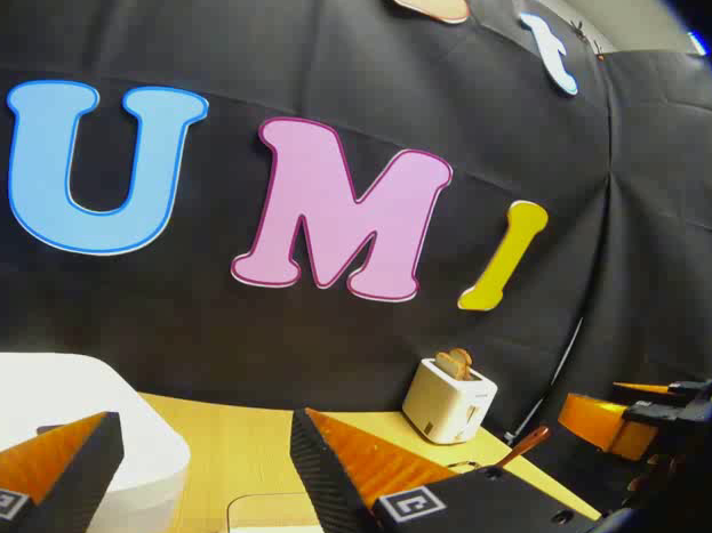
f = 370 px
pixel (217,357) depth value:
63 centimetres.
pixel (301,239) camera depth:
59 centimetres.
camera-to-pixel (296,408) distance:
74 centimetres.
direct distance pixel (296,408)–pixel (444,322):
38 centimetres.
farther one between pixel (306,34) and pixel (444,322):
Pixel (444,322).
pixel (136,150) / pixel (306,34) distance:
35 centimetres.
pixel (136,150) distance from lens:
45 centimetres.
